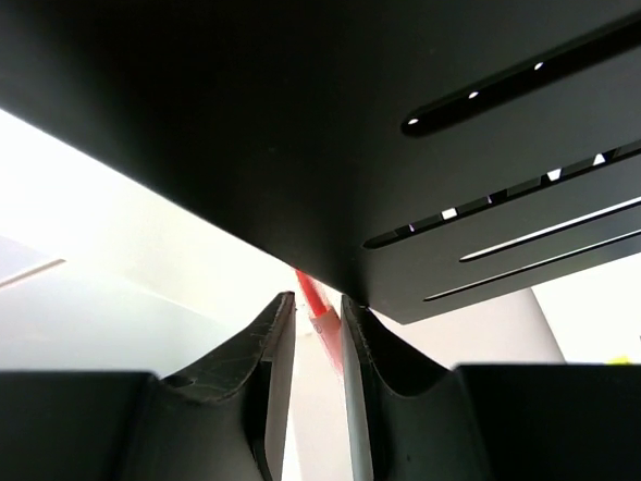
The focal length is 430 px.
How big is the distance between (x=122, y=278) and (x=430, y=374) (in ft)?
2.06

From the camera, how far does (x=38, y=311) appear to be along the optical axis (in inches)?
26.73

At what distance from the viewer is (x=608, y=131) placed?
2.92 inches

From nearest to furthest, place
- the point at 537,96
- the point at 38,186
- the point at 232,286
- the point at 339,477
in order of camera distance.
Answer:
the point at 537,96 → the point at 38,186 → the point at 232,286 → the point at 339,477

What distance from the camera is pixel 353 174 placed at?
0.07m

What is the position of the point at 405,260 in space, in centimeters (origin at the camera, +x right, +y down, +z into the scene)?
(2.2, 0.5, 11.0)

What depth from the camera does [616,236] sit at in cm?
12.2

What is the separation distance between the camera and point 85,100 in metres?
0.05

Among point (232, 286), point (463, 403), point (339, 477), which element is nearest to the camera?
point (463, 403)

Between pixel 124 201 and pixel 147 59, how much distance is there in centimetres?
47.7

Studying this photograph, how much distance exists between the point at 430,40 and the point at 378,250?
57 mm

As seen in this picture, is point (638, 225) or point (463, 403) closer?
point (463, 403)

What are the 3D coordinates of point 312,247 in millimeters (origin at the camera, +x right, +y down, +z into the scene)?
(-2, 2, 95)

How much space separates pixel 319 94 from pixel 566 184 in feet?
0.20

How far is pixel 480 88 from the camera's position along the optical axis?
2.38 inches

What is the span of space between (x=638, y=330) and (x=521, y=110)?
0.33 metres

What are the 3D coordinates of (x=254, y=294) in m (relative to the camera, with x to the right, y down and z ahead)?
(-0.113, 0.092, 0.732)

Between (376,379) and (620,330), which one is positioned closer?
(376,379)

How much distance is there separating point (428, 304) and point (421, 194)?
2.86 inches

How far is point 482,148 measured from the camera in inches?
2.85

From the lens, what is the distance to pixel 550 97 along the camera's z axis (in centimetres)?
6.4

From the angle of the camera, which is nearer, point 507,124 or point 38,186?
point 507,124

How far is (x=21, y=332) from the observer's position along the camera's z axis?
2.339ft
